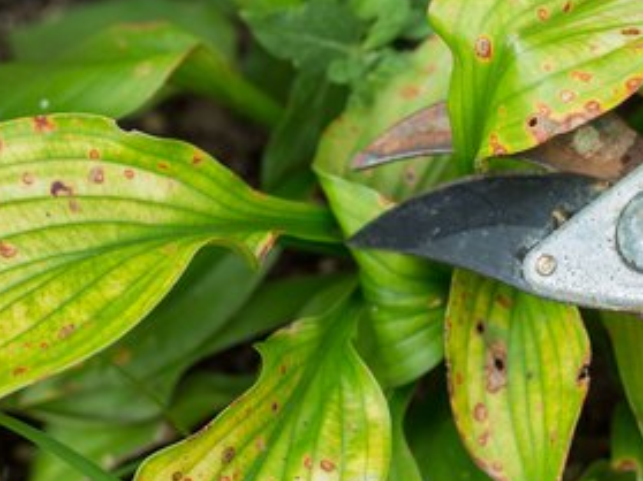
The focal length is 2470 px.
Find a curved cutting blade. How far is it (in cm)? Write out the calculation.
Location: (482, 222)
Edges: (351, 245), (604, 189)
Apparent size = sqrt((604 - 351)^2 + (245 - 189)^2) = 259 px
Physical size ≈ 5.1 cm
Depth = focal length * physical size / apparent size = 2470 * 5.1 / 259 = 48.6 cm
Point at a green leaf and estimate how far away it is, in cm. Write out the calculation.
Location: (379, 192)
Edges: (388, 77), (397, 385)
Apparent size = sqrt((397 - 388)^2 + (385 - 77)^2) = 308 px
Physical size ≈ 6.5 cm
Depth = focal length * physical size / apparent size = 2470 * 6.5 / 308 = 52.1 cm
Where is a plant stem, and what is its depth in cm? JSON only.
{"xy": [63, 454], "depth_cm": 48.8}
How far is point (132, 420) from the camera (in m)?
0.55
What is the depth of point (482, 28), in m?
0.48
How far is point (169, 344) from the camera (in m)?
0.54
